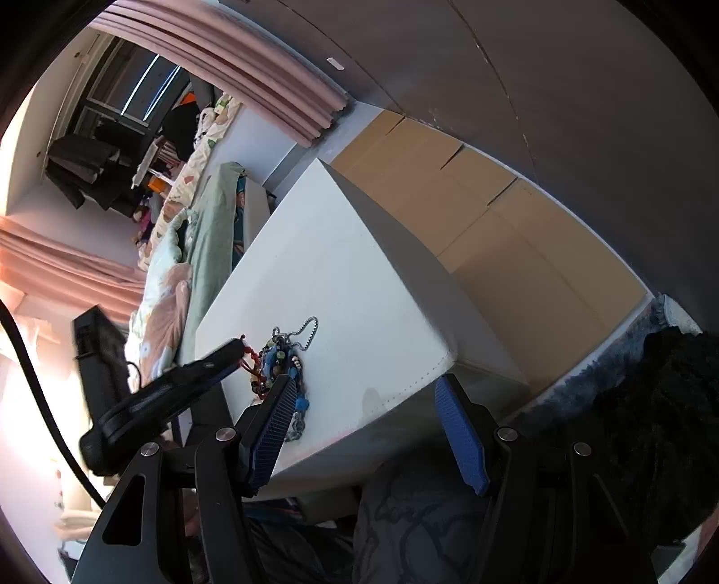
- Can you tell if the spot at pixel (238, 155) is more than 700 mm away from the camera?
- yes
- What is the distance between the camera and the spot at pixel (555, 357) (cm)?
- 44.7 cm
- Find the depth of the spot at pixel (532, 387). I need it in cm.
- 46.3 cm
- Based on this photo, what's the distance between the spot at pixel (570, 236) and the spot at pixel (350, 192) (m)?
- 0.508 m
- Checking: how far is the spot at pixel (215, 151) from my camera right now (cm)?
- 136.1 cm
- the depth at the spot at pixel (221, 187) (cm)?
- 111.8 cm
